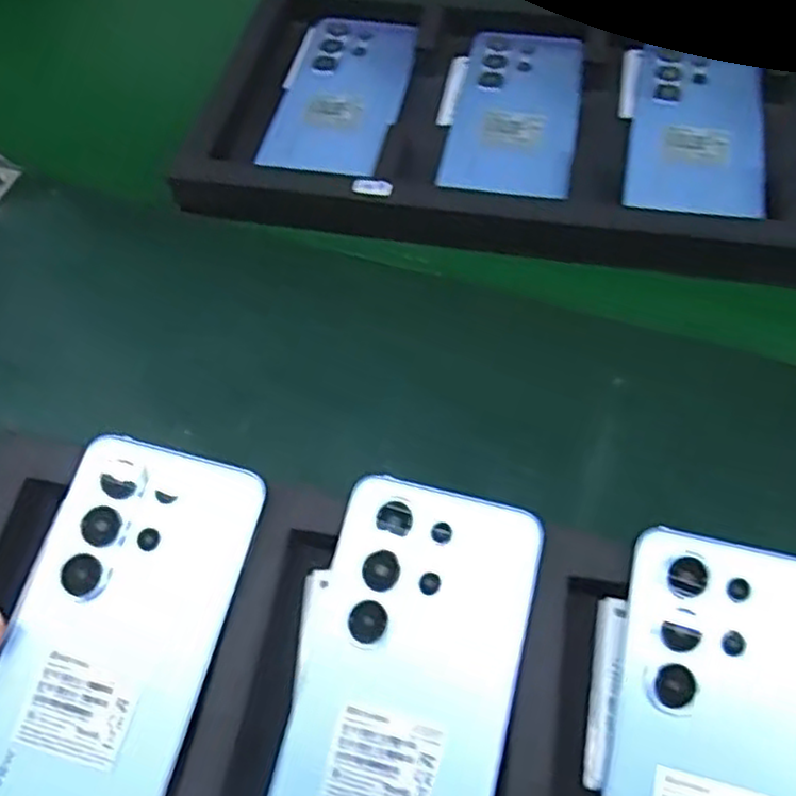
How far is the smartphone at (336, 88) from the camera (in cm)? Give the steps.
Edge pixels: (372, 21), (315, 172)
True size across the view: about 10.8 cm
Size in the image = sqrt((372 - 315)^2 + (172 - 21)^2) = 161 px
Focal length: about 750 px
Distance from the camera = focal length * true size / size in the image = 750 * 10.8 / 161 = 50.3 cm
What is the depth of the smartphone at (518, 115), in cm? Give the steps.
Edge pixels: (520, 34), (502, 194)
True size across the view: about 10.4 cm
Size in the image = sqrt((520 - 502)^2 + (194 - 34)^2) = 161 px
Distance from the camera = focal length * true size / size in the image = 750 * 10.4 / 161 = 48.4 cm
